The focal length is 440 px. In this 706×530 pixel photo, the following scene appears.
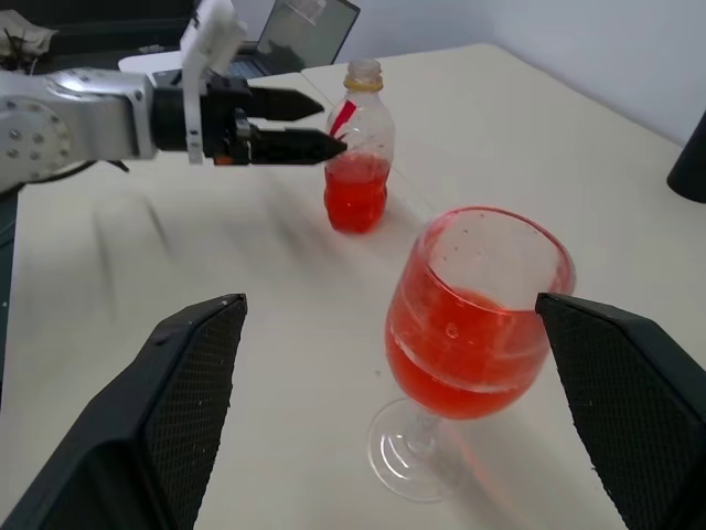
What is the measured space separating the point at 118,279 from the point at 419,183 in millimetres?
319

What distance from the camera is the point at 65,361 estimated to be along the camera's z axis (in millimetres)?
306

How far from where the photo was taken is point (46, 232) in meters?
0.396

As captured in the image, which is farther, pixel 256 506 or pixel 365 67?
pixel 365 67

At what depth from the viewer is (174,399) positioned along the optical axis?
66 millimetres

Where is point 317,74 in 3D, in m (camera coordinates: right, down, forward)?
(-0.042, -0.304, 0.690)

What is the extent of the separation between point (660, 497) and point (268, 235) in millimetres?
373

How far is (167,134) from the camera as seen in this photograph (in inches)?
12.26

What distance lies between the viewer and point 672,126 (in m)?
0.604

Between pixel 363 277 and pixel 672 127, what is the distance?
53.9cm

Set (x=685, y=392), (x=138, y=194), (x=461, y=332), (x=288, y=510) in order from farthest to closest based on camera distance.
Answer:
(x=138, y=194)
(x=288, y=510)
(x=461, y=332)
(x=685, y=392)

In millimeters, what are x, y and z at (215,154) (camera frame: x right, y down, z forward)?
(-95, -83, 324)

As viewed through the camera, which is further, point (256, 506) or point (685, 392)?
point (256, 506)

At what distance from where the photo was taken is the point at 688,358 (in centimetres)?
6.8

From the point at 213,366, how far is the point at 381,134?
308mm

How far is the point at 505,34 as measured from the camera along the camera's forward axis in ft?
2.638

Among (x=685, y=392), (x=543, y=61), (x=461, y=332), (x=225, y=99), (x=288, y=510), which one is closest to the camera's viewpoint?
(x=685, y=392)

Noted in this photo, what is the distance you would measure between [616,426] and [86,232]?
434 mm

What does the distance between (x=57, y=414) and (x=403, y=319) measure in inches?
9.69

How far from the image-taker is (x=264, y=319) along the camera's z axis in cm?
34.2

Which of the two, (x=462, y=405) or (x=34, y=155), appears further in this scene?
(x=34, y=155)

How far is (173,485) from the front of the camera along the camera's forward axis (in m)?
0.065

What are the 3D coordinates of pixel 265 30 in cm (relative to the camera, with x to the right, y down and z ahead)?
(-19.0, -57.0, 104.7)
